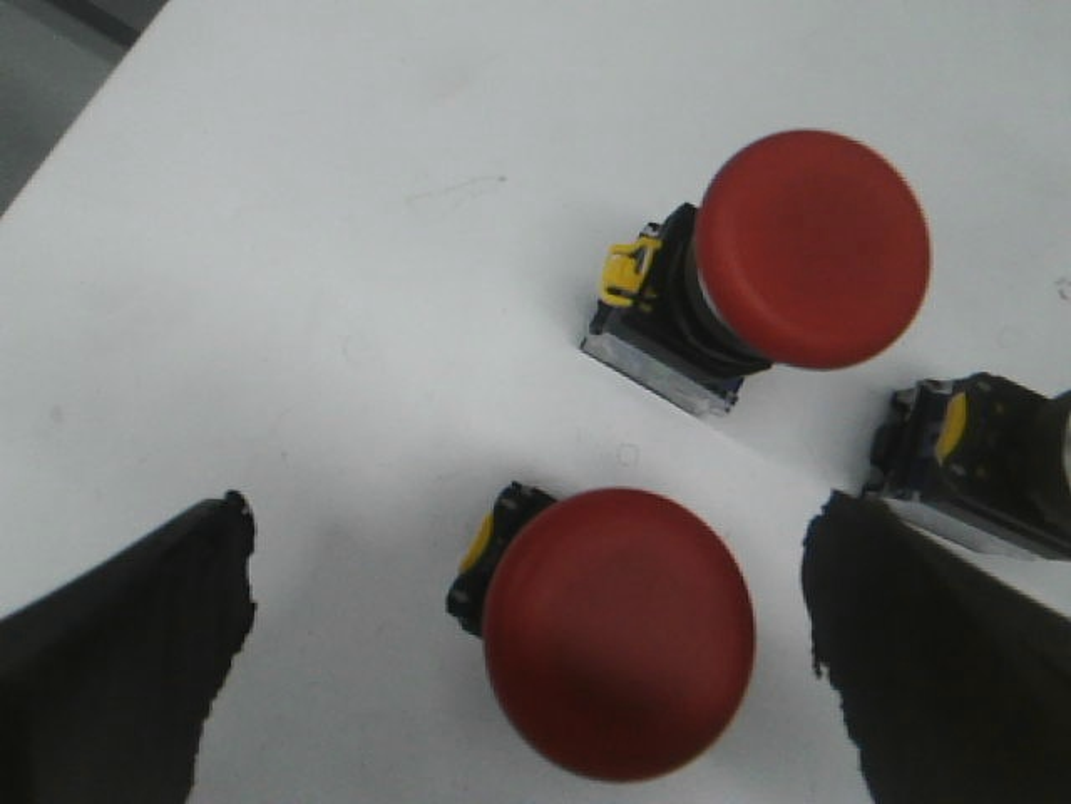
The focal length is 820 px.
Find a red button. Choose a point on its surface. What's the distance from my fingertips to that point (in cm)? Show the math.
Where the fingertips would meet: pixel (534, 602), depth ≈ 11.6 cm
Red button: pixel (620, 627), depth ≈ 11.6 cm
Ahead = object depth - fingertip depth = 11.6 - 11.6 = 0.0 cm
Right of the fingertips ≈ 1.2 cm
Down from the fingertips ≈ 0.3 cm
Distance = √(ahead² + right² + down²) = √(0.0² + 1.2² + 0.3²) = 1.2 cm
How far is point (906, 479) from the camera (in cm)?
18.8
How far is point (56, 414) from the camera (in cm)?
18.2
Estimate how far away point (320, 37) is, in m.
0.206
